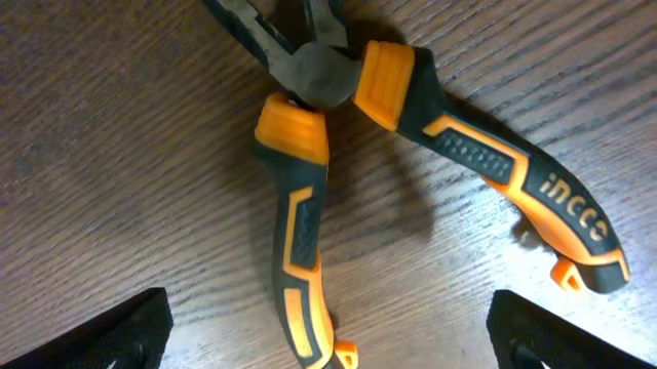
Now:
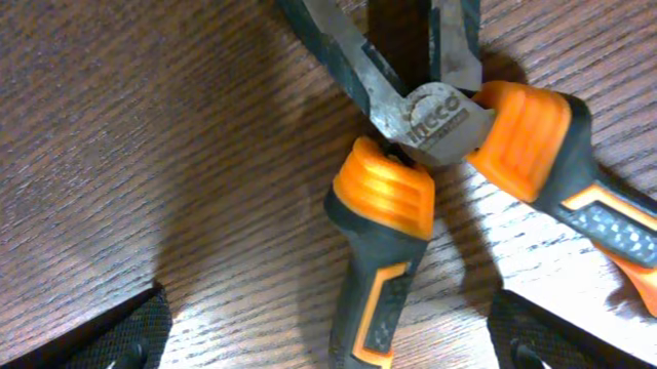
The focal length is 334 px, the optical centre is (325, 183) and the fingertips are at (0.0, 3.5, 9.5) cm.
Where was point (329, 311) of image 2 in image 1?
[271, 243]
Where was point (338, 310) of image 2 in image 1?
[274, 238]
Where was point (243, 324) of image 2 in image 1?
[208, 264]
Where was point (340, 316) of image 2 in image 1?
[275, 242]
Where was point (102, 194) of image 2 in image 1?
[86, 152]
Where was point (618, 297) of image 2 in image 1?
[520, 229]
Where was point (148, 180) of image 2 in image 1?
[122, 140]
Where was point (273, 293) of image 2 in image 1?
[229, 235]
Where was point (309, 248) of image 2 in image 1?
[253, 193]
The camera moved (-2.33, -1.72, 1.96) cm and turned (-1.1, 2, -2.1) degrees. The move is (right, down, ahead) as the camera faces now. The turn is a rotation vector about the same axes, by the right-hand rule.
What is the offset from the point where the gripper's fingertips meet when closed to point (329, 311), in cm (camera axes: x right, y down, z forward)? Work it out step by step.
In image 1: (271, 243)
Lens distortion: small
Corrected for the turn = (271, 243) rotated by (1.1, -2, 2.1) degrees = (257, 235)
Shift in y = 235 - 311 = -76 px
Pixels from centre = 235 - 183 = 52 px
Depth = (focal length * move down - pixels from centre * move ahead) / shift = (334 * (-1.72) - 52 * 1.96) / (-76) = (-574.48 - 101.92) / (-76) = -676.4 / (-76) = 8.9 cm
Right of the camera = (x - centre x) * depth / focal length = (329 - 325) * 8.9 / 334 = 0.1 cm
Down from the camera = (y - centre y) * depth / focal length = (311 - 183) * 8.9 / 334 = 3.4 cm
Offset = (right, down, depth) - fingertips = (0.1, 3.4, 8.9) - (0.0, 3.5, 9.5) = (0.1, -0.1, -0.6) cm
Is that point where the fingertips would close? yes
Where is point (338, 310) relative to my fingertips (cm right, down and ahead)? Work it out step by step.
In image 1: (274, 238)
Lens distortion: small
Corrected for the turn = (274, 238) rotated by (1.1, -2, 2.1) degrees = (260, 230)
Shift in y = 230 - 310 = -80 px
Pixels from centre = 230 - 183 = 47 px
Depth = (focal length * move down - pixels from centre * move ahead) / shift = (334 * (-1.72) - 47 * 1.96) / (-80) = (-574.48 - 92.12) / (-80) = -666.6 / (-80) = 8.3 cm
Right of the camera = (x - centre x) * depth / focal length = (338 - 325) * 8.3 / 334 = 0.3 cm
Down from the camera = (y - centre y) * depth / focal length = (310 - 183) * 8.3 / 334 = 3.2 cm
Offset = (right, down, depth) - fingertips = (0.3, 3.2, 8.3) - (0.0, 3.5, 9.5) = (0.3, -0.3, -1.2) cm
Is that point where the fingertips would close? yes
